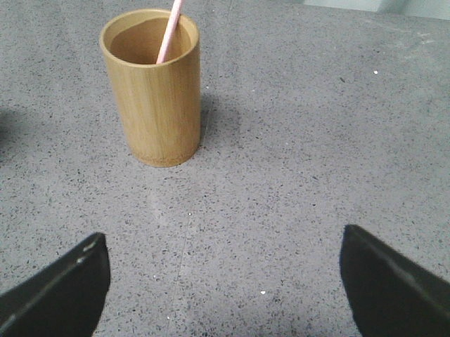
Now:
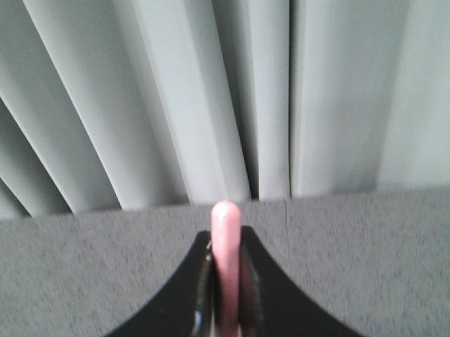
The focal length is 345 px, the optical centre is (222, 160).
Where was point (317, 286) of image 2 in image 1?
[240, 42]
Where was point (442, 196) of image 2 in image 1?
[340, 12]
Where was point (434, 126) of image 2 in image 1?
out of view
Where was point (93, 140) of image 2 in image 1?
out of view
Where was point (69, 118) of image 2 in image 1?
out of view
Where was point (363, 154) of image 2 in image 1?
out of view
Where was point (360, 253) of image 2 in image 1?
[274, 31]
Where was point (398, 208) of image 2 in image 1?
[309, 13]
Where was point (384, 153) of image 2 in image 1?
out of view
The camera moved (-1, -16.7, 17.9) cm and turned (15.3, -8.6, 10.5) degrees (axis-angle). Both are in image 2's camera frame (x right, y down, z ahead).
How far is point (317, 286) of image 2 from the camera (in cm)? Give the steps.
Match in image 1: (240, 42)
Lens distortion: small
Without the rotation = (240, 42) rotated by (-15.3, 8.6, -10.5) degrees = (277, 131)
Disparity in y = 131 - 286 = -155 px
Pixels from centre = 131 - 160 = -29 px
Depth = (focal length * move down - pixels from centre * move ahead) / disparity = (345 * (-16.7) - (-29) * 17.9) / (-155) = (-5761.5 - (-519.1)) / (-155) = -5242.4 / (-155) = 33.8 cm
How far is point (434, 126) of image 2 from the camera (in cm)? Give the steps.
Match in image 1: out of view, so can't triangulate
Depth: about 40.3 cm
